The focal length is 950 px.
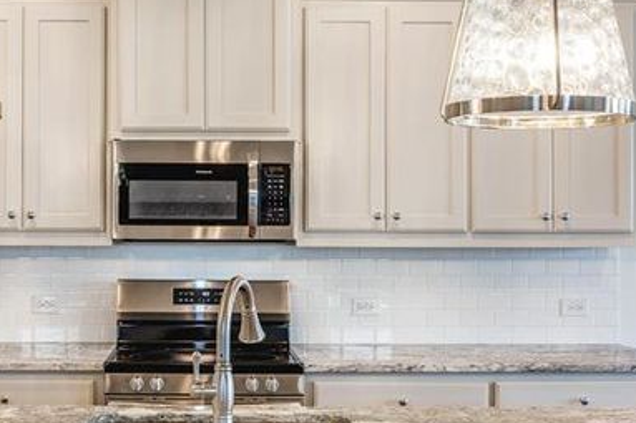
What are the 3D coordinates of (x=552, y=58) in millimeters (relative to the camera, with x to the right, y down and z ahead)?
(426, -281, 1818)

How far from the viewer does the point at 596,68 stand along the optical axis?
183 cm

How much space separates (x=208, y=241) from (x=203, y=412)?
166 centimetres

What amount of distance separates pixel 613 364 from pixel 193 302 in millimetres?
1717

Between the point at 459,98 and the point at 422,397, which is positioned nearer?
the point at 459,98

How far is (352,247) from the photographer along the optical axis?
4288 millimetres

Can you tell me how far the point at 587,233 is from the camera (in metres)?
4.15

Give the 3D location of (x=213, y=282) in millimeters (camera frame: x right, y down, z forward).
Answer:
(-464, 315, 4177)

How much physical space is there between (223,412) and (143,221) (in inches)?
75.9

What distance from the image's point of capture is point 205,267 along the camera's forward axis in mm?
4243

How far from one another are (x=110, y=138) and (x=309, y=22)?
0.97 metres

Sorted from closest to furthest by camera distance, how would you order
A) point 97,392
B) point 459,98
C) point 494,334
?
1. point 459,98
2. point 97,392
3. point 494,334

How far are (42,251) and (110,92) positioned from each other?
0.82 m

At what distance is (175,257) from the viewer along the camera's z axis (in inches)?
167

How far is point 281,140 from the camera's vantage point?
3.93 metres

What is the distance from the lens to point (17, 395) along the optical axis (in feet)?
11.8

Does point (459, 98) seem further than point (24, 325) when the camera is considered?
No

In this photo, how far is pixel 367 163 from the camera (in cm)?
406

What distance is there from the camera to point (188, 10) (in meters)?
3.86

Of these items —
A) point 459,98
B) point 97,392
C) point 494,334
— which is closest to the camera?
point 459,98

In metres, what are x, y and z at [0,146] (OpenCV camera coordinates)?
(-1.32, -0.27, 3.86)

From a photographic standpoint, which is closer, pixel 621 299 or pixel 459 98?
pixel 459 98

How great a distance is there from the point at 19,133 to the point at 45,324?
87cm
